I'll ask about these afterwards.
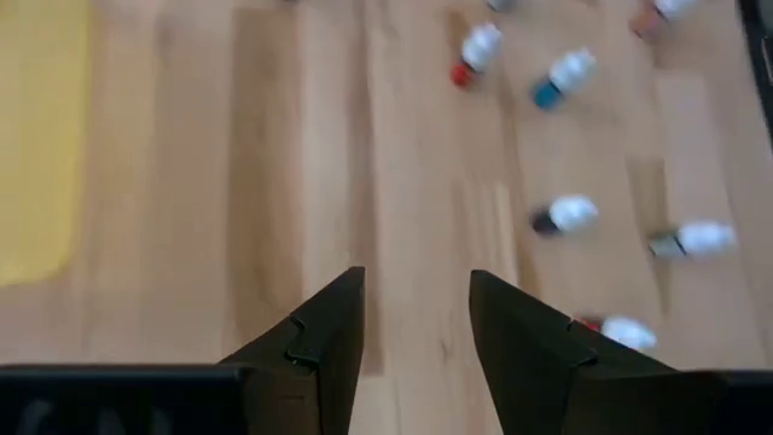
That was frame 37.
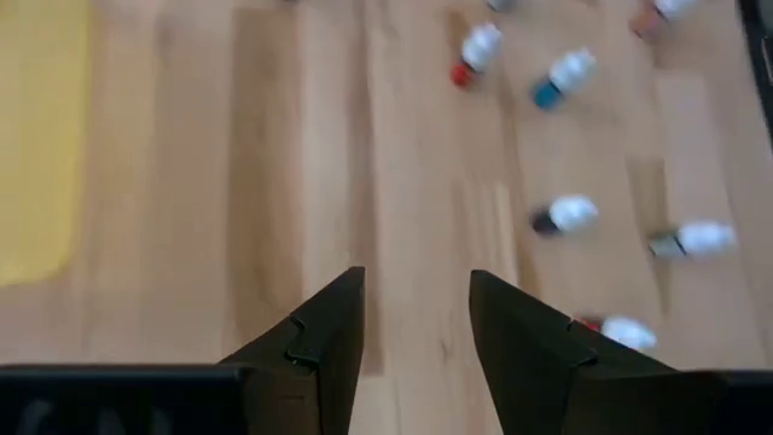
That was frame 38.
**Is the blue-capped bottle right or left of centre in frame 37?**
Right.

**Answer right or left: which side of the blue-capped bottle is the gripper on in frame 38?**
Left.

